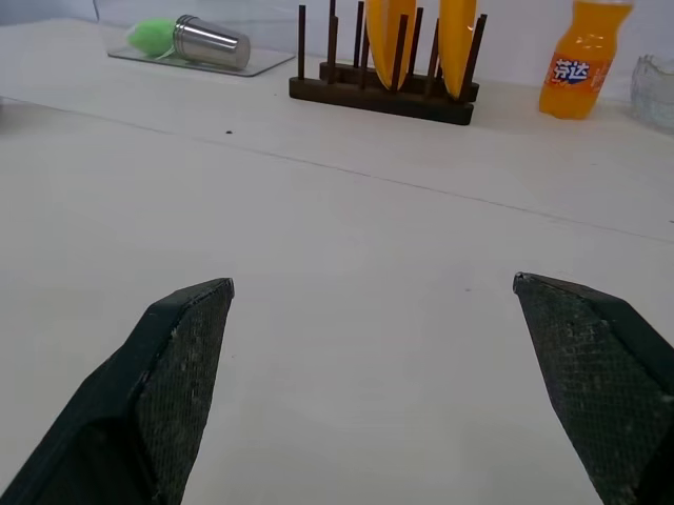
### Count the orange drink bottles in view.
One

### Say how far the spot at <640, 484> is from the cup at <212, 43>.
approx 59.1 centimetres

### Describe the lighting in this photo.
The lighting is bright and fairly even, with only soft shadows.

### Work out how far the spot at <398, 173> is from the spot at <184, 482>.
My estimate is 28.7 centimetres.

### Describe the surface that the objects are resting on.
They are on a smooth white surface with a thin dark line running across it.

